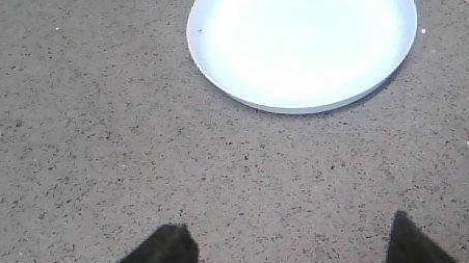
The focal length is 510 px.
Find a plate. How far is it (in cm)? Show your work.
Pixel: (301, 28)
Endpoints: (186, 29), (415, 29)
Size in the image = 415 - 186 = 229 px
Real size ~ 18.3 cm
Depth = focal length * real size / size in the image = 510 * 18.3 / 229 = 40.8 cm
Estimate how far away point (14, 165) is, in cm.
37.5
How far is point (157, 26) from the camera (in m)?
0.447
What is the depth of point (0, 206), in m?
0.357
